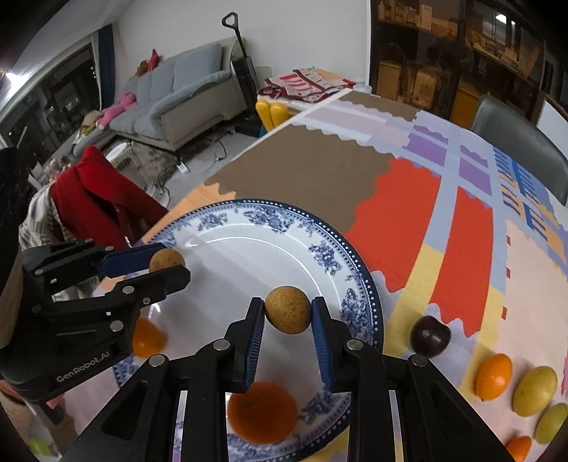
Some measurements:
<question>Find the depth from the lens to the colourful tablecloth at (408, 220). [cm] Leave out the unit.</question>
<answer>18.8</answer>
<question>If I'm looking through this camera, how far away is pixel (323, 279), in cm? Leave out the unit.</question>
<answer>15.6</answer>
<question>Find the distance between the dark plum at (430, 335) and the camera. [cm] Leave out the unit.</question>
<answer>11.0</answer>
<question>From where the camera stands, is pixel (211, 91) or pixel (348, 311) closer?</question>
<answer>pixel (348, 311)</answer>
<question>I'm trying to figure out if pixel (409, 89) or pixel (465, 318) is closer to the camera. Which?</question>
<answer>pixel (465, 318)</answer>
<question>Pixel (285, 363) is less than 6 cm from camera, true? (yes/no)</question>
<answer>No.</answer>
